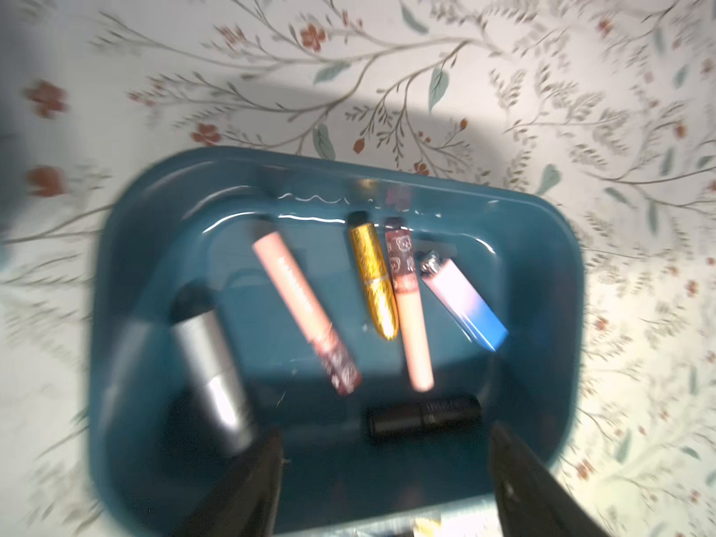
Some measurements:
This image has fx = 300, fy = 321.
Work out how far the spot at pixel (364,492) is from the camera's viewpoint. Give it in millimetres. roughly 164 millimetres
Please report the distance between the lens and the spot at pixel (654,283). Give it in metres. roughly 0.269 metres
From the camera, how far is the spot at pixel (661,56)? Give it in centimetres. roughly 26.2 centimetres
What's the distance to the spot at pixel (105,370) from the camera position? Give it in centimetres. roughly 12.5 centimetres
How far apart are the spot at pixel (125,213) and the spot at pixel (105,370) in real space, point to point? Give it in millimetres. roughly 57 millimetres
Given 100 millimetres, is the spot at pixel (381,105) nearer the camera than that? no
